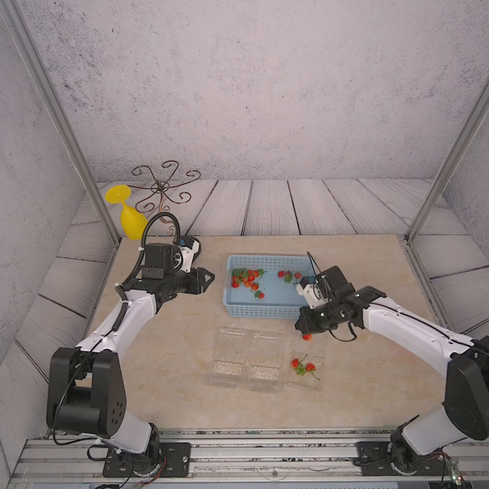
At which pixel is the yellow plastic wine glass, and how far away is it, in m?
(131, 220), 0.954 m
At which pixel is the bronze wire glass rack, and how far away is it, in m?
(162, 188), 0.939 m
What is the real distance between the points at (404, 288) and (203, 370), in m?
0.731
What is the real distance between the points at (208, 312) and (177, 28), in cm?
77.9
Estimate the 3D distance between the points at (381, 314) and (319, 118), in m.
0.620
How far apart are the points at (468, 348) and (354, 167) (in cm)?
73.2
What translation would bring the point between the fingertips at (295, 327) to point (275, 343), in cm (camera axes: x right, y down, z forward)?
-4.7, 6.6, 7.6
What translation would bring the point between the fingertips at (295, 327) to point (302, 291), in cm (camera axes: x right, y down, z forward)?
1.3, -10.3, -4.2
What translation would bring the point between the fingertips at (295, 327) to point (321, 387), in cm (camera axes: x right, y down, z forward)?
7.0, 15.9, -1.8
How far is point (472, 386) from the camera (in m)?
0.433
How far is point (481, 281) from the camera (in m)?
0.914
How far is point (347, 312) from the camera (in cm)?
62.7
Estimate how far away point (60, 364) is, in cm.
44.5
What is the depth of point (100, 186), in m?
1.088
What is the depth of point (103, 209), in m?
1.140
